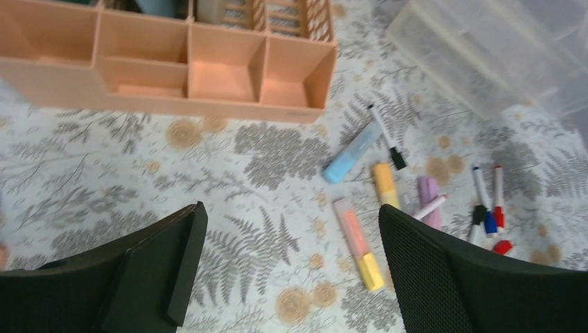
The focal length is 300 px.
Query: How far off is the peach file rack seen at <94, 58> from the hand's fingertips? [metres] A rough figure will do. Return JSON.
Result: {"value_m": 0.24}
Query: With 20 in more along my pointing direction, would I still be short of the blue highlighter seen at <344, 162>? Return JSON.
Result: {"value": false}
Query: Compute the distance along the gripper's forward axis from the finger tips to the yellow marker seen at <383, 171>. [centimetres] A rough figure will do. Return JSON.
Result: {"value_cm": 18}
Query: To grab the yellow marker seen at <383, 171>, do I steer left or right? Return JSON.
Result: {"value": "right"}
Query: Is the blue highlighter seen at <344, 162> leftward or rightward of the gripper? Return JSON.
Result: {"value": "right"}
